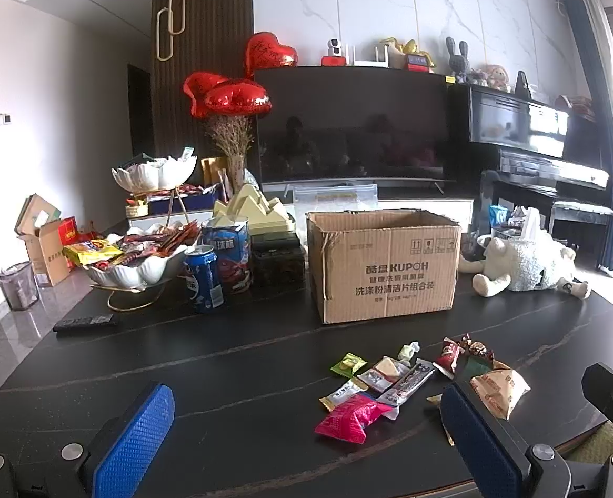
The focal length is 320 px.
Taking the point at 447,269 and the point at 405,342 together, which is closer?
the point at 405,342

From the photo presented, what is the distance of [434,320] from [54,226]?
252.5 centimetres

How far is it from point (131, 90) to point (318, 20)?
2.908 m

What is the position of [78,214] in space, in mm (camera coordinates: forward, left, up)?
(2469, 2113, 395)

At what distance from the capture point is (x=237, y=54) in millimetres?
1712

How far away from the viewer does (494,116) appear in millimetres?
1688

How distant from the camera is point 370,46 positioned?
175.9cm

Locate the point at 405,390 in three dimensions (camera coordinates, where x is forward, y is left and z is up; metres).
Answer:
(0.335, -0.116, -0.161)

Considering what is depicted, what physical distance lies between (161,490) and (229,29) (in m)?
2.191

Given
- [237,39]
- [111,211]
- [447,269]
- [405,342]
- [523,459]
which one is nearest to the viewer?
[523,459]

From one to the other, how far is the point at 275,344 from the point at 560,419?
416mm

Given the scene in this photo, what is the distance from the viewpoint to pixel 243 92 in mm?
1499

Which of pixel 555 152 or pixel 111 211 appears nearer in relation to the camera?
pixel 555 152

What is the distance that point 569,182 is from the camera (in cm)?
156.2

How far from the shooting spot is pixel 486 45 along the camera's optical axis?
1748mm

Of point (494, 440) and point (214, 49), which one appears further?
point (214, 49)

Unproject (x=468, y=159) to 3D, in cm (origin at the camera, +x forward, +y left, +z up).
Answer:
(176.9, -98.8, 57.7)

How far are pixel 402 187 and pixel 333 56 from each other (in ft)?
2.999

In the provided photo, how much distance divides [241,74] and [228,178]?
2.220 feet

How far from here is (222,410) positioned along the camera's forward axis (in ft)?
1.098

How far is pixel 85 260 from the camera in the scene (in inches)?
20.45

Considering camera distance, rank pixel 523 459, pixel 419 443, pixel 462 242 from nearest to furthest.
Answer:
pixel 523 459 < pixel 419 443 < pixel 462 242

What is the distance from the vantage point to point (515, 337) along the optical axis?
17.03 inches
